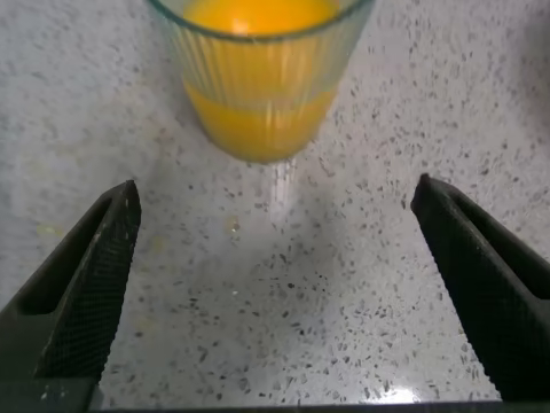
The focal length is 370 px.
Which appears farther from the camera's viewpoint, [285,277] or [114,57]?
[114,57]

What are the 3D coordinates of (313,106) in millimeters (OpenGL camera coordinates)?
(16, 42, -156)

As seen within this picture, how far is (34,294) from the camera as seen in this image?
74 millimetres

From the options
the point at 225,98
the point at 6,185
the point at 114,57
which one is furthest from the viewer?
the point at 114,57

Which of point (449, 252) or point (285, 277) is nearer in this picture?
point (449, 252)

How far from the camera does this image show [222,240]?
19.7 cm

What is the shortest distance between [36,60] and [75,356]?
0.741ft

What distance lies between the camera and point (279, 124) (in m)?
0.16

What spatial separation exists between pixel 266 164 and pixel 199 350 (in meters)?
0.10

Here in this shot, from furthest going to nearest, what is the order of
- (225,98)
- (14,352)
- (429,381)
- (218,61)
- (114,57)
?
(114,57)
(429,381)
(225,98)
(218,61)
(14,352)

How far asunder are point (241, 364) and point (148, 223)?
88 mm

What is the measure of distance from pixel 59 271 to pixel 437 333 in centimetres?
17.4

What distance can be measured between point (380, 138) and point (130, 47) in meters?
0.17

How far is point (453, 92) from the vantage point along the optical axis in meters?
0.22

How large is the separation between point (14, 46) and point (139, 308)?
0.625ft

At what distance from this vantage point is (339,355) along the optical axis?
0.18 meters

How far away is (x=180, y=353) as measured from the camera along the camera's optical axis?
0.593ft

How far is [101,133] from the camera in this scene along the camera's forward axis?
8.35 inches

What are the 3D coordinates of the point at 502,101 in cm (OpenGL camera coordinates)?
(13.2, 6.1, -22.3)

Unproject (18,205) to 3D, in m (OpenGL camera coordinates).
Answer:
(-0.145, 0.000, -0.199)

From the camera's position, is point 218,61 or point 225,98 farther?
point 225,98

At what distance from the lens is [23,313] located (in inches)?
2.74

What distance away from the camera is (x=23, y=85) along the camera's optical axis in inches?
8.65
